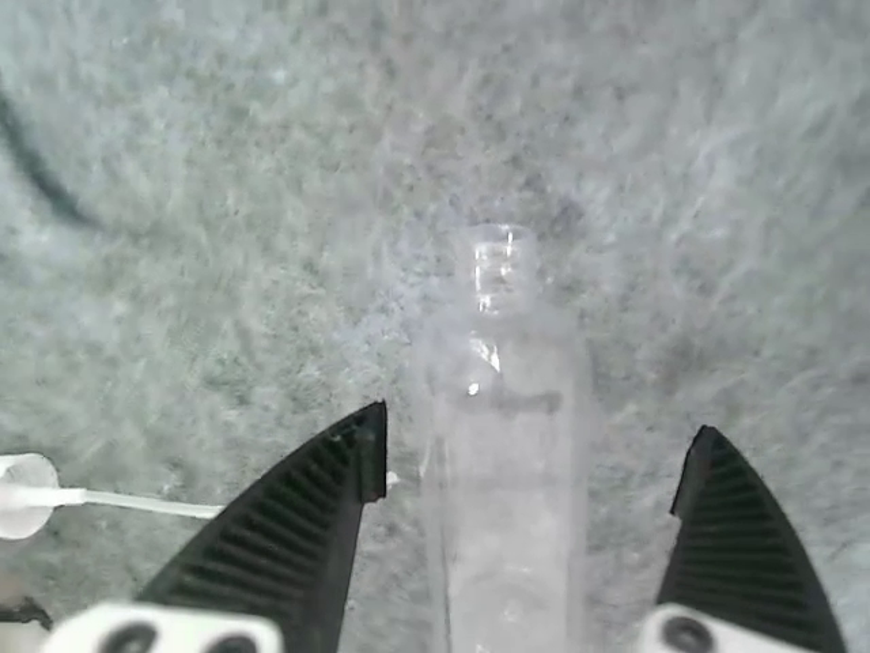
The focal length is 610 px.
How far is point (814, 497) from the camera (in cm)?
19.9
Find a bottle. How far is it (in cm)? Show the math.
Pixel: (506, 414)
Edge pixels: (419, 438), (589, 438)
Size in the image = 589 - 419 = 170 px
True size ≈ 5.1 cm
Depth = focal length × true size / size in the image = 610 × 5.1 / 170 = 18.3 cm
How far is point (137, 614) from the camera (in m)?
0.07
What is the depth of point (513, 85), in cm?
15.0
